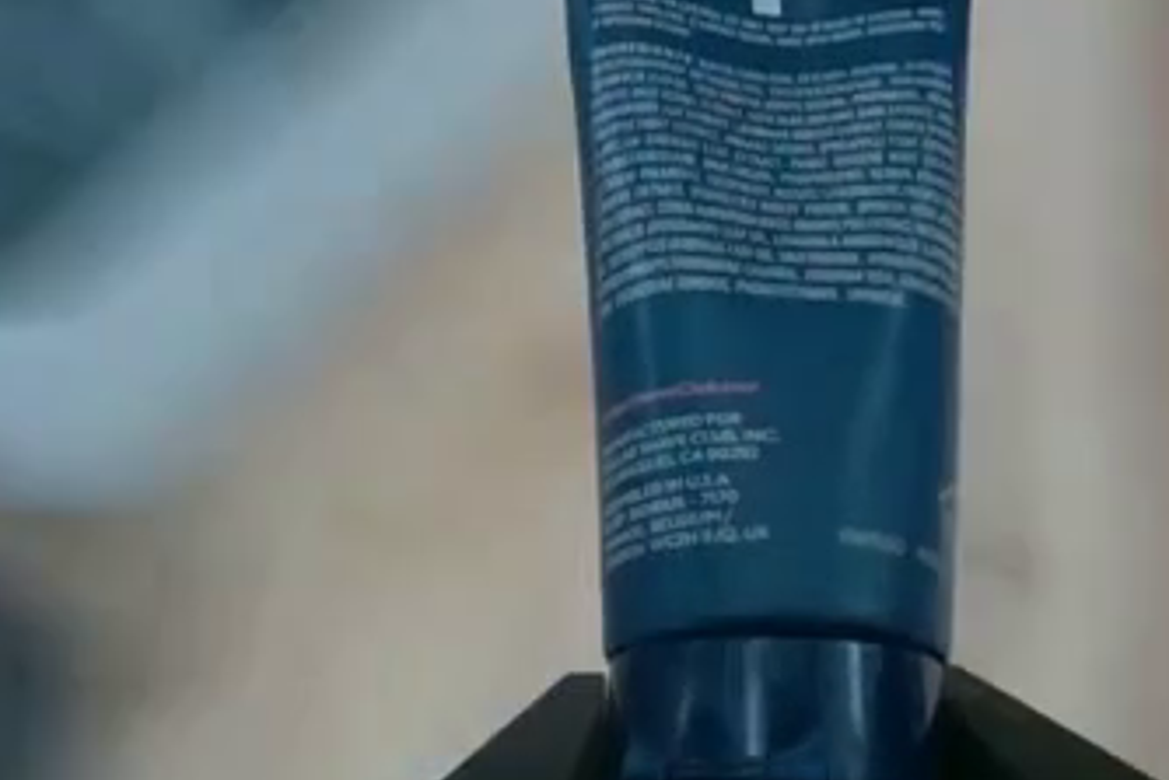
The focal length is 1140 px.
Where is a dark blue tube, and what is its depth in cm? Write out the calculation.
Position in the image: (771, 50)
Edges: (601, 395), (958, 405)
Apparent span = √((958 − 601)² + (405 − 395)²) = 357 px
Real span ≈ 3.2 cm
Depth = focal length × real span ÷ apparent span = 1140 × 3.2 ÷ 357 = 10.2 cm
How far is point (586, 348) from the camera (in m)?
0.236
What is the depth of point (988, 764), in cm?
8.4
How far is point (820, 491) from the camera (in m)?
0.096
